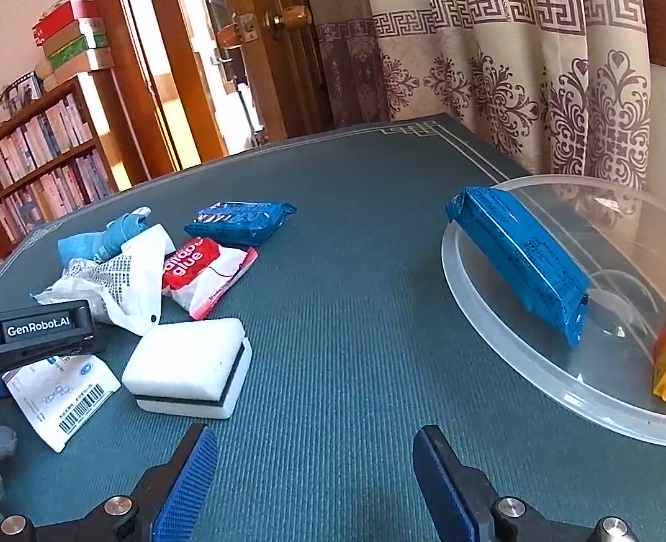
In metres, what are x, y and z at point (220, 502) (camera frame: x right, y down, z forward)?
(-0.048, 0.097, 0.135)

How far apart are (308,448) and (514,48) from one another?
0.386 m

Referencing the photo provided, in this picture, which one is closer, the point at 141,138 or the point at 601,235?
the point at 601,235

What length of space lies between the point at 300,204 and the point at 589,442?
0.307m

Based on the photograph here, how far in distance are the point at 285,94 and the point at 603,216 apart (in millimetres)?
612

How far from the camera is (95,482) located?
0.485 ft

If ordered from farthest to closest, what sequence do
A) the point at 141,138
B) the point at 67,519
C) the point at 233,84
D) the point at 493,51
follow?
the point at 233,84 → the point at 141,138 → the point at 493,51 → the point at 67,519

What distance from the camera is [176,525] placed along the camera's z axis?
0.069 metres

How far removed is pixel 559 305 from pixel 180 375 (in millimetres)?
187

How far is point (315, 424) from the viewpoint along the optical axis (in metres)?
0.163

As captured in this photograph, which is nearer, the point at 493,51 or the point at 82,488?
the point at 82,488

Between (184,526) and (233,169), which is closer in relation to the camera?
(184,526)

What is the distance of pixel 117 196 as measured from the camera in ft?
1.856

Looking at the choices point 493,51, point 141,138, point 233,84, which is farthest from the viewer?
point 233,84

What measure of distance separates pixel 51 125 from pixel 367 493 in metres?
1.637

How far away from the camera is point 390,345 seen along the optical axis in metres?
0.197

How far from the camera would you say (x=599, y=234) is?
24.6 cm

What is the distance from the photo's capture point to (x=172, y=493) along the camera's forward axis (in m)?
0.072

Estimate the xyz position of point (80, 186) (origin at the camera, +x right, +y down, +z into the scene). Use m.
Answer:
(-0.997, -0.380, 1.275)

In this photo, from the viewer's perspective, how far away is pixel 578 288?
0.561 ft

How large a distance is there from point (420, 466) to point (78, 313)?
0.564 ft

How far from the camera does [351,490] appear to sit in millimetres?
134

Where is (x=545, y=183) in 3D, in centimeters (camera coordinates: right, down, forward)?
(16.3, -7.3, 25.8)
